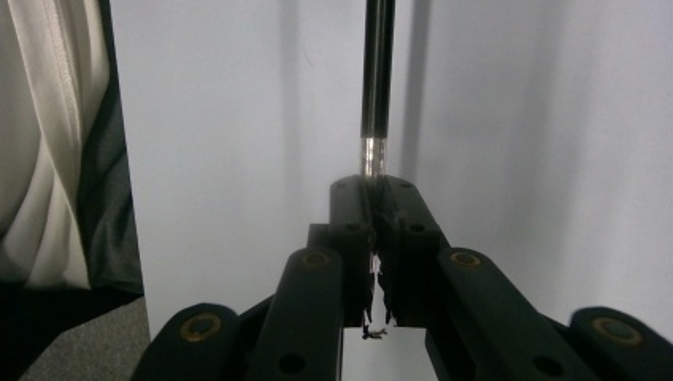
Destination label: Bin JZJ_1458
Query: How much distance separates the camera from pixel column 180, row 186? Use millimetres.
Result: 176
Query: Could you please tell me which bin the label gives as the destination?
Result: Bin JZJ_1458
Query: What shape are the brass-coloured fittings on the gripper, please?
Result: Round, like rings
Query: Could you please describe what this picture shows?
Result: A black robotic gripper holds a thin black rod with a silver section in front of a plain white surface, with beige and dark fabric at the left.
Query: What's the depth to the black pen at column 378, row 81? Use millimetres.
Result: 80
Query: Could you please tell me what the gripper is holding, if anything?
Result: It is holding a thin black rod by its silver end.
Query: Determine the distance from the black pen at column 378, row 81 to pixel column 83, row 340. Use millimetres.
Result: 1207
